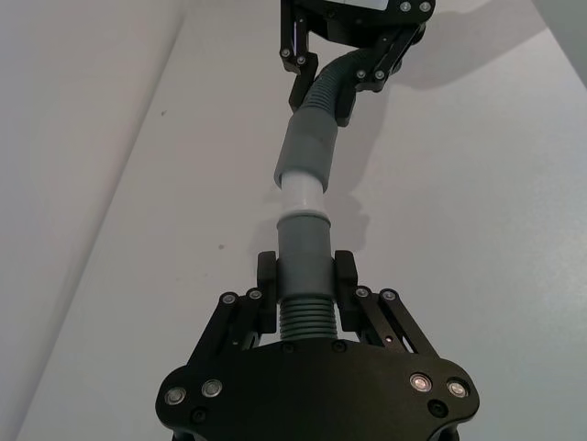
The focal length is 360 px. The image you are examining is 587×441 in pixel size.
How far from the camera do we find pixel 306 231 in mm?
156

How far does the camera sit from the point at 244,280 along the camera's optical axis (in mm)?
281

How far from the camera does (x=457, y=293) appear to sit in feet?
0.79

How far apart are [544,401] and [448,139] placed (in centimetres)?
23.1

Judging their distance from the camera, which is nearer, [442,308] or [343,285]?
[343,285]

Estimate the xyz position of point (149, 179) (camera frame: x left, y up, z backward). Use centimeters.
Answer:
(15.9, 4.7, -39.8)

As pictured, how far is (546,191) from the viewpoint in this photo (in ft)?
0.92

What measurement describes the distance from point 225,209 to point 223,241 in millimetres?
40

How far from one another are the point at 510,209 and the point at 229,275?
22.5 cm

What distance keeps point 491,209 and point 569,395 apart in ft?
0.45

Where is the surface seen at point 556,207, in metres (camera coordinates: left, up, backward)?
(-0.199, 0.011, -0.270)

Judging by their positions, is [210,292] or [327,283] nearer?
[327,283]

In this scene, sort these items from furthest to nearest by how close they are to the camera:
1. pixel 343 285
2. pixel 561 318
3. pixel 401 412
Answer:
pixel 561 318
pixel 343 285
pixel 401 412

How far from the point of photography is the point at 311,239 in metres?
0.15

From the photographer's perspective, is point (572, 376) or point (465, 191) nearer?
point (572, 376)

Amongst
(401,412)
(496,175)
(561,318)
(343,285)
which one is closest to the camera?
(401,412)

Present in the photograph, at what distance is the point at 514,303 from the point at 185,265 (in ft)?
0.80

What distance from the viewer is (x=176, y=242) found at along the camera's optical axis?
326 mm

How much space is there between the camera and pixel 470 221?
0.908 feet

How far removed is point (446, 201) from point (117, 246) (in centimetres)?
29.5

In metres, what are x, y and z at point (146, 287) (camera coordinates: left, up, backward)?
(0.121, -0.054, -0.298)

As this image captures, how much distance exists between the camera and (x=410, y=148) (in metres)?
0.34

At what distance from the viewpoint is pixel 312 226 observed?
6.18 inches
